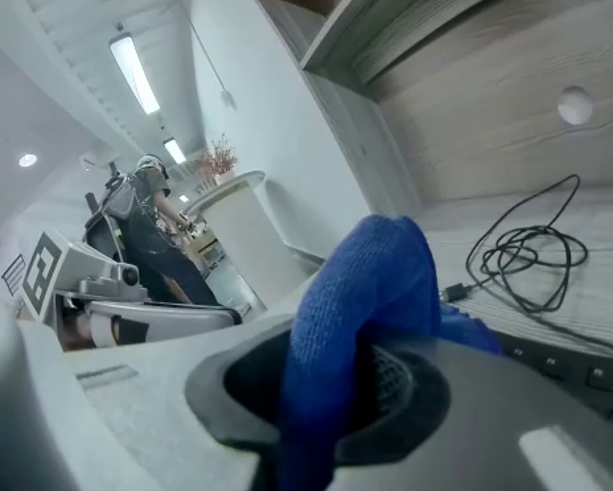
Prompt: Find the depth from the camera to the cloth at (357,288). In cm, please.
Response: 8.3cm or so.

